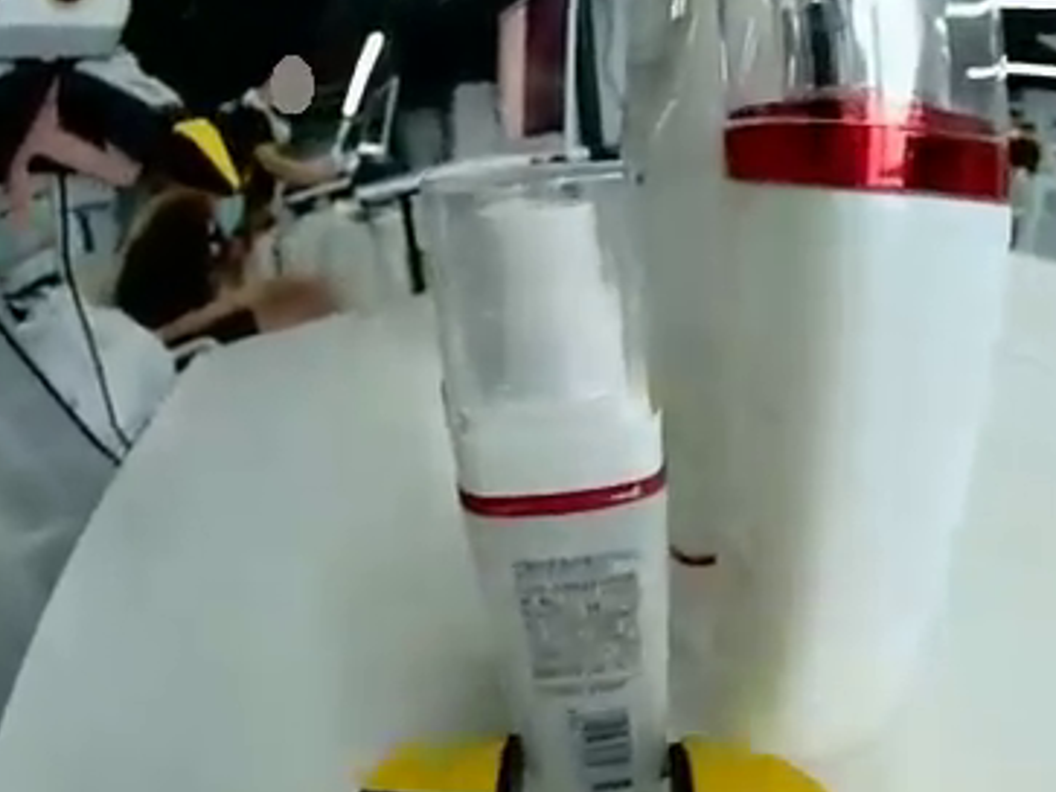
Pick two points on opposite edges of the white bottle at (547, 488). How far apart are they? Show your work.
Actual size ≈ 2.4 cm
Opposite edges: (461, 500), (663, 474)
Apparent size = √((663 - 461)² + (500 - 474)²) = 204 px
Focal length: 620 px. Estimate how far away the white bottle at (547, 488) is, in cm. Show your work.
Distance from the camera = focal length · actual size / apparent size = 620 · 2.4 / 204 = 7.3 cm
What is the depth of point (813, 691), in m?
0.101
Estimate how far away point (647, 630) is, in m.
0.085
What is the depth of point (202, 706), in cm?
14.1
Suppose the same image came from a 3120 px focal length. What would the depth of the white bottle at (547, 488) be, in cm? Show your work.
Distance from the camera = focal length · actual size / apparent size = 3120 · 2.4 / 204 = 36.7 cm
